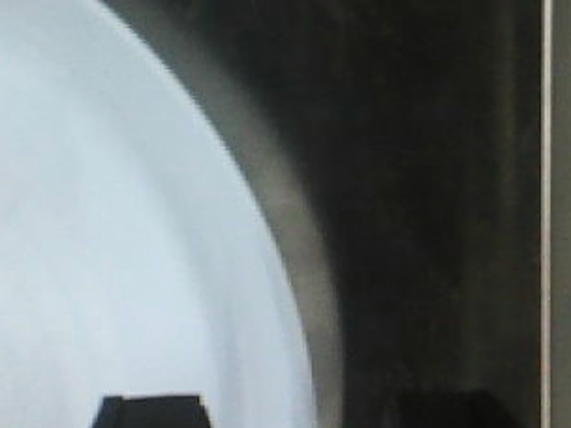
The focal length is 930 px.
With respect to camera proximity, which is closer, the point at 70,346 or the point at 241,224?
the point at 241,224

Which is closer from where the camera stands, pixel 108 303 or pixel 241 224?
pixel 241 224

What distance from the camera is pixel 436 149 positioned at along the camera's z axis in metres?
0.154

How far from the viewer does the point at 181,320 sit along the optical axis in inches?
6.31

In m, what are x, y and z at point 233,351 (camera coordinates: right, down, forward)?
(-0.008, 0.023, 0.154)

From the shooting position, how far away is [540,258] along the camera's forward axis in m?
0.153

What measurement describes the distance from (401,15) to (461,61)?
0.012 meters

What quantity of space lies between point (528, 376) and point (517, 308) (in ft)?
0.038

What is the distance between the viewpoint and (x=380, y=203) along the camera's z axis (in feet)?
0.514

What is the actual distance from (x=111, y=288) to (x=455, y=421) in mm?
81

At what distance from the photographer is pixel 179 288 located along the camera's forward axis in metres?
0.160

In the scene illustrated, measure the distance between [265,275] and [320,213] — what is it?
0.92 inches

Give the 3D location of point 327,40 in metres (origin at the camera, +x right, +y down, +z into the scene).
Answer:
(0.007, -0.029, 0.156)

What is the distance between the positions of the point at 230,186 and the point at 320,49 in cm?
3.3

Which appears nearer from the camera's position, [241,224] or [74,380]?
[241,224]

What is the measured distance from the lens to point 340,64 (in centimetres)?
15.6

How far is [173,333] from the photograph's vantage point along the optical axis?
161 mm

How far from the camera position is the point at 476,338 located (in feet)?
0.512

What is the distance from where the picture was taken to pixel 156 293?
16.1 centimetres

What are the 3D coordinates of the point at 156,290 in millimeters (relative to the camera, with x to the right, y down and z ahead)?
(-22, 13, 161)

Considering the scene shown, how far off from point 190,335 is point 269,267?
29mm
